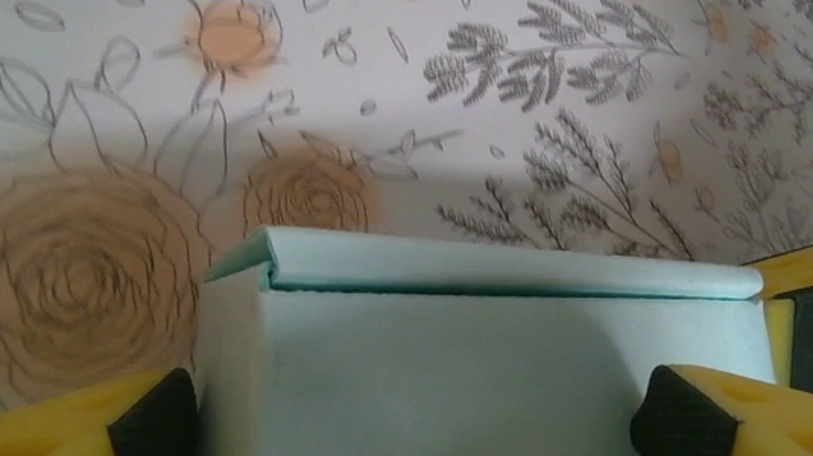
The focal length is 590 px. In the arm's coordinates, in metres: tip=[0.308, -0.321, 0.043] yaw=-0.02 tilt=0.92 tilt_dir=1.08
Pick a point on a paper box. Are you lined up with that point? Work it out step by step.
Paper box: at (408, 389)
Where the gripper would land if it went straight down: (422, 395)
Offset right in the picture ~ -0.011 m
Offset up in the picture ~ 0.001 m
Picture right, in the arm's axes = (cos(yaw), sin(yaw)) = (cos(-0.02), sin(-0.02)) = (1.000, -0.020)
Picture up, in the arm's axes = (-sin(yaw), cos(yaw)) = (0.020, 1.000)
Move = offset right * picture right + offset up * picture up = -0.011 * (1.000, -0.020) + 0.001 * (0.020, 1.000) = (-0.011, 0.001) m
New position = tip + move = (0.308, -0.321) + (-0.011, 0.001) = (0.297, -0.320) m
Distance to move = sqrt((-0.011)**2 + 0.001**2) = 0.011 m
Lined up (within 0.02 m)? 0.011 < 0.02, so yes
